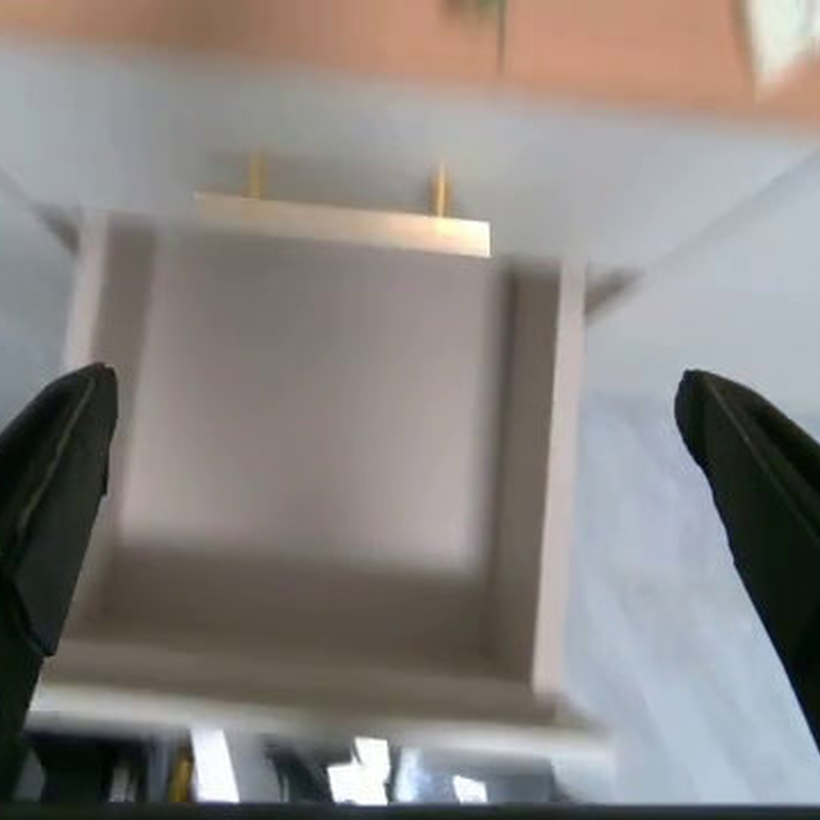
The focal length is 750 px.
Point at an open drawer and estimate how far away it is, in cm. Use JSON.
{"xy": [315, 433], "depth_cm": 65.9}
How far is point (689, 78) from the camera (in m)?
0.254
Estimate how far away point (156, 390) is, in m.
0.641
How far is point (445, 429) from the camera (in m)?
0.663
